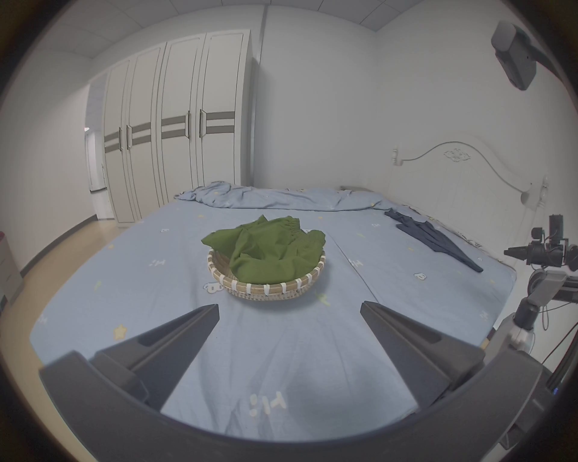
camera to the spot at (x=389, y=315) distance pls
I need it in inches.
2.7 in
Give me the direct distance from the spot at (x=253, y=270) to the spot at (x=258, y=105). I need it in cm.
189.7 cm
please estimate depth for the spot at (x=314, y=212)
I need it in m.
0.874 m
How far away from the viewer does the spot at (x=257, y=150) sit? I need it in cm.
165.8 cm
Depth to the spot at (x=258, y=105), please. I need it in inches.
56.3 in
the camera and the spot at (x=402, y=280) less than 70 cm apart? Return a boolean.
true
